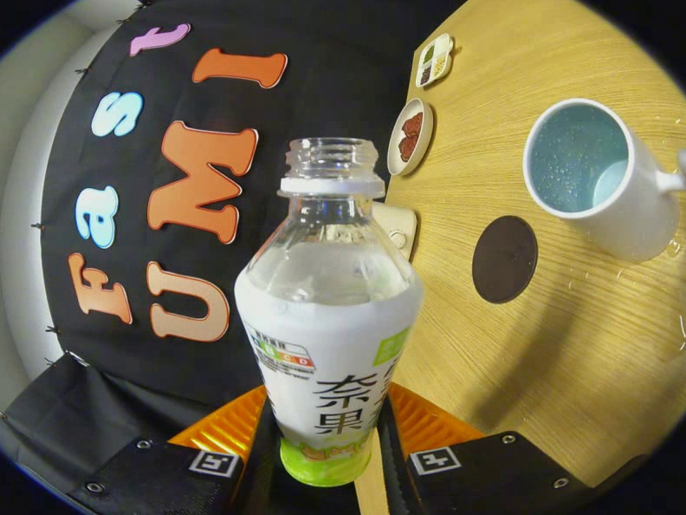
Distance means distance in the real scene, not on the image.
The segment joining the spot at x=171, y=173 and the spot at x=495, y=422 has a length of eight hundred seventy-one millimetres.
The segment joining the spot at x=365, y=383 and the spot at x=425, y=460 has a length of thirty-eight millimetres.
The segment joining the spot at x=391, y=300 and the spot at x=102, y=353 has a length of one thousand two hundred nineteen millimetres.
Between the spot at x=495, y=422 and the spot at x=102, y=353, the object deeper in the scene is the spot at x=102, y=353.
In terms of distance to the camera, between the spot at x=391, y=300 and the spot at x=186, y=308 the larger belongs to the spot at x=186, y=308.
